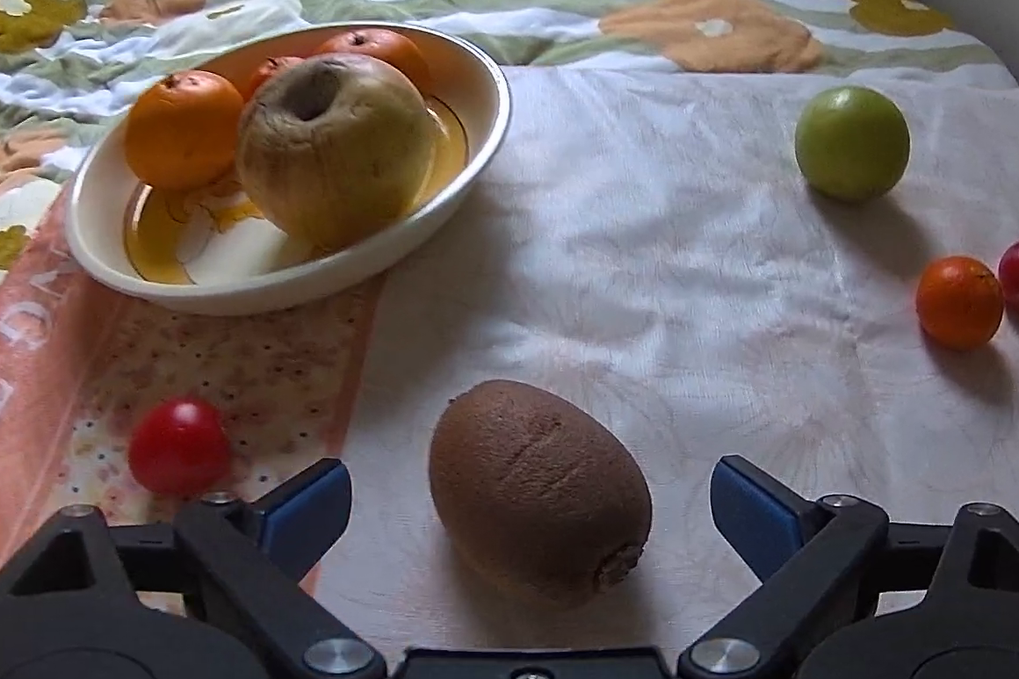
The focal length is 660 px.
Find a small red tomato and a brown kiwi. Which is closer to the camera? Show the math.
Small red tomato: at (179, 444), depth ≈ 17.1 cm
Brown kiwi: at (539, 491), depth ≈ 14.9 cm
Depths: 14.9 < 17.1
Closer to the camera: brown kiwi
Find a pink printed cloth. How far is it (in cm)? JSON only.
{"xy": [2, 377], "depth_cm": 20.1}
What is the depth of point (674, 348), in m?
0.22
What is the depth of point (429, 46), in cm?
30.1
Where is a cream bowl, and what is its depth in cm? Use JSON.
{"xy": [458, 184], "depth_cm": 21.9}
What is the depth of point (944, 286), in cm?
20.5
